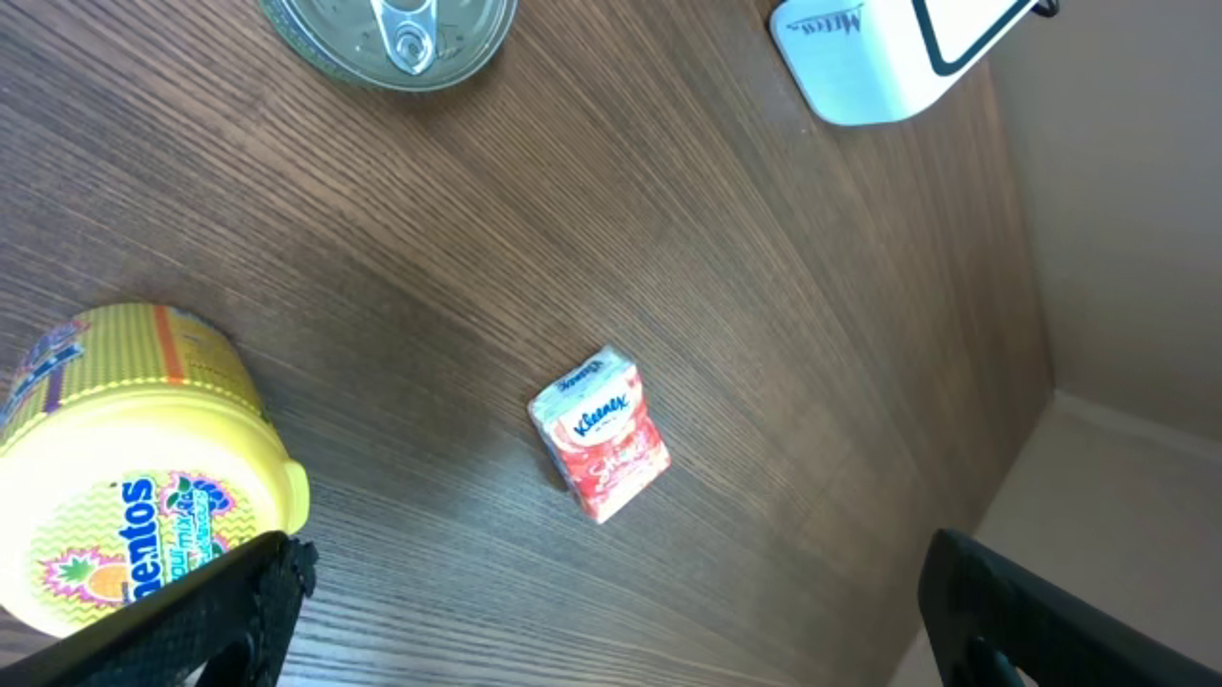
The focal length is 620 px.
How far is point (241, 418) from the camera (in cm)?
14.2
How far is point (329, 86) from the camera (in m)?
0.203
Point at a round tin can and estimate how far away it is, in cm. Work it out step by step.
Location: (388, 44)
Edge pixels: (293, 45), (499, 45)
Apparent size = 499 - 293 = 206 px
Actual size ≈ 6.1 cm
Distance from the camera = focal length × actual size / apparent size = 620 × 6.1 / 206 = 18.4 cm
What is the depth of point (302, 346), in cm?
22.3
